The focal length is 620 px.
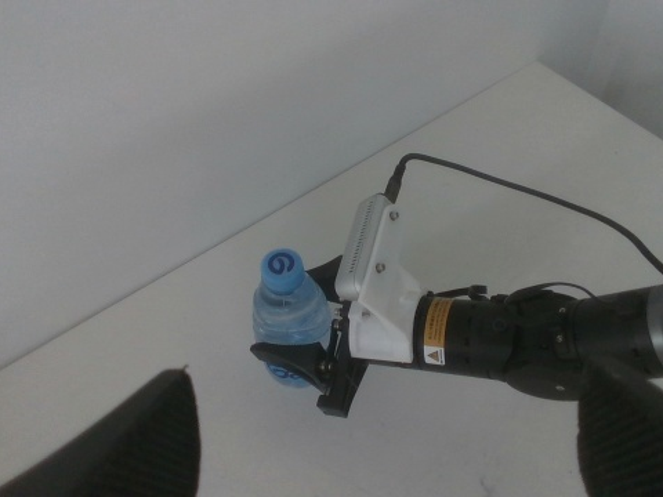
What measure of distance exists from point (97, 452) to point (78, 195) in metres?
0.511

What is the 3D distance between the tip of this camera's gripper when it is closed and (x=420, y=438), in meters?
0.466

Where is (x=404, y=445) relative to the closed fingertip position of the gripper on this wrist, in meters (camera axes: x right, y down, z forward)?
(0.054, 0.145, 0.438)

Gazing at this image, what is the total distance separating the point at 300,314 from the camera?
19.33 inches

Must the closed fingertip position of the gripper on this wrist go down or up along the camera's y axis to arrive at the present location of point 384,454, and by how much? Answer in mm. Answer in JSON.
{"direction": "down", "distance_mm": 152}

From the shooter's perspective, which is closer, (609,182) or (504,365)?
(504,365)

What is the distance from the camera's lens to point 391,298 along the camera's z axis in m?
0.435

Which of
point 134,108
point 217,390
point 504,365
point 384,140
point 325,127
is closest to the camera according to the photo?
point 504,365

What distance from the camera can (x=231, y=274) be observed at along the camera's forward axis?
69.5cm

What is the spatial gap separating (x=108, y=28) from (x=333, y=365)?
12.02 inches

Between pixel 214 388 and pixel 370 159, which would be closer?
pixel 214 388

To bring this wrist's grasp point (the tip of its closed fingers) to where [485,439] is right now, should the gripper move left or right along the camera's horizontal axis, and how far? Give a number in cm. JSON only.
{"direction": "right", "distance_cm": 12.6}

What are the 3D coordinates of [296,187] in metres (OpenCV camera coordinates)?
(-0.041, -0.071, 0.729)

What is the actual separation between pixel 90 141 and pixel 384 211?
259 millimetres

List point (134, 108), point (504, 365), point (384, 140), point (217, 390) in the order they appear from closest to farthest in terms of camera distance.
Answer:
point (504, 365) < point (134, 108) < point (217, 390) < point (384, 140)

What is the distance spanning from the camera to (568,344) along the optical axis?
0.389 metres

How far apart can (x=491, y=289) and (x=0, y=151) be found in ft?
1.503

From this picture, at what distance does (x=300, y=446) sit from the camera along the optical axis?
0.567 m

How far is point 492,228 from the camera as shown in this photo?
0.692 metres

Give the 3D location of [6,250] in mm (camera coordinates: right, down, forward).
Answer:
(-276, 2, 551)

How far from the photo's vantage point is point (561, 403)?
1.839ft

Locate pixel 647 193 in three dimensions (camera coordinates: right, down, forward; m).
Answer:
(0.357, -0.062, 0.693)

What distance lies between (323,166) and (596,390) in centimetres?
64.0

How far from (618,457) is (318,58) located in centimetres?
57.0

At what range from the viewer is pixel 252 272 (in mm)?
694

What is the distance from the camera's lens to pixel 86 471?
84mm
